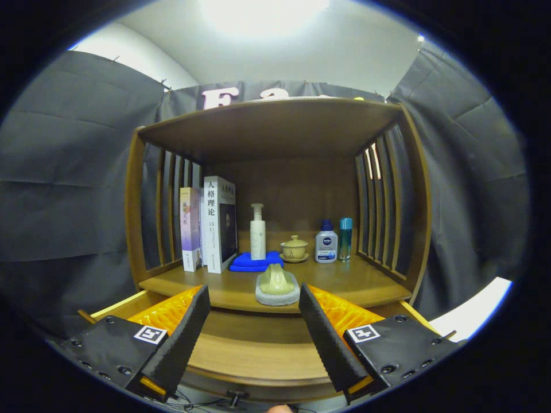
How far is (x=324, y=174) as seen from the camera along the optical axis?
0.602 meters

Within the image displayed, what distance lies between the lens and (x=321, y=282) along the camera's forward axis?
35.3 cm

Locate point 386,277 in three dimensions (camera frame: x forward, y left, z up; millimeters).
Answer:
(330, -246, -171)

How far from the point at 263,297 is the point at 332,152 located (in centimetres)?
49.0

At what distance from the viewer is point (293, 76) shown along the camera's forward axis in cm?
201.5

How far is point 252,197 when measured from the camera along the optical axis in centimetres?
61.8

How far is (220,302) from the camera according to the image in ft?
0.869

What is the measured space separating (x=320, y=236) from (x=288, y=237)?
0.132 meters

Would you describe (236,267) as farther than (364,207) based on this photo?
No

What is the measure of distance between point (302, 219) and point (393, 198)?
31.3 centimetres

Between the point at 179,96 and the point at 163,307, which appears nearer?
the point at 163,307

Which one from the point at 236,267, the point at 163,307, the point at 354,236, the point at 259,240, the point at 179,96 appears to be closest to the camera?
the point at 163,307

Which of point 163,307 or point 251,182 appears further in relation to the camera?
point 251,182

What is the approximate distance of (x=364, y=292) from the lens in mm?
281

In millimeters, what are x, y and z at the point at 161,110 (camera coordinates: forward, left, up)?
(1047, 827, 845)

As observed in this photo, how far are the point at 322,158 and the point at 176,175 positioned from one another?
1.528 ft

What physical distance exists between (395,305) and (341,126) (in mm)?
426

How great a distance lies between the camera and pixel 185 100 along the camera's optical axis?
3.701 feet

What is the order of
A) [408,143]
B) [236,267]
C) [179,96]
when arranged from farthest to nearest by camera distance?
1. [179,96]
2. [236,267]
3. [408,143]

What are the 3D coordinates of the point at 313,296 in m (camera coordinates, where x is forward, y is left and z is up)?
(0.121, -0.029, -0.075)

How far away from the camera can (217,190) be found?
426mm

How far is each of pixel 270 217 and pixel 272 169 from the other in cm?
18.2

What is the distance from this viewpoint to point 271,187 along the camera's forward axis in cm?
61.6
